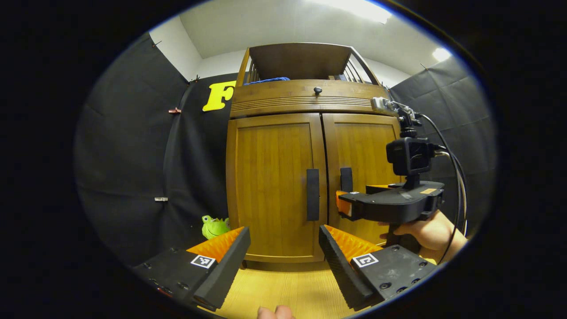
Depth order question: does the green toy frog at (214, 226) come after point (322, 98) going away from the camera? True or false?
True
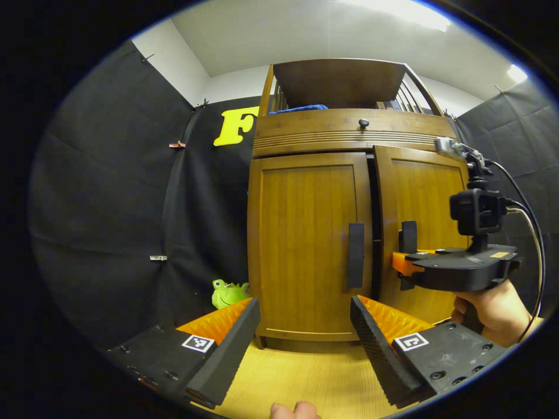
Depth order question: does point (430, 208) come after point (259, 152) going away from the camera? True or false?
False
